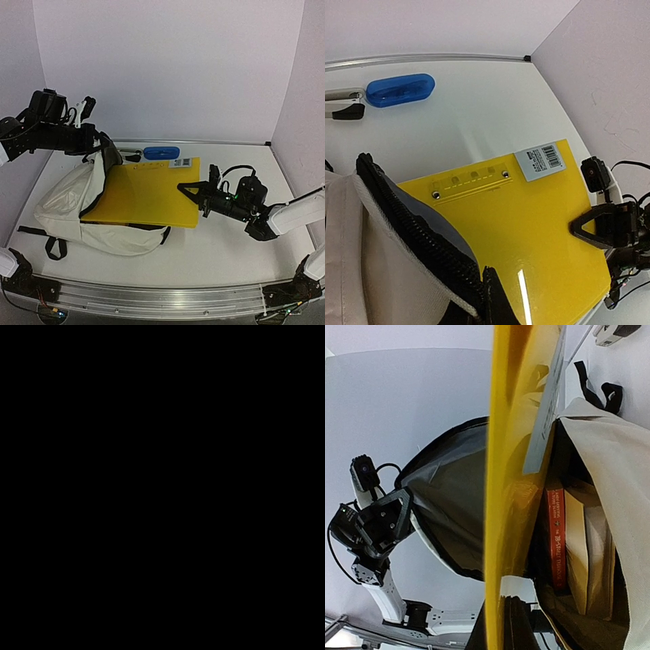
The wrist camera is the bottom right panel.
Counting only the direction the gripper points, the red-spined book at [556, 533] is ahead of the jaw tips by 11.0 cm.
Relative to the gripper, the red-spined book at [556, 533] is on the right.
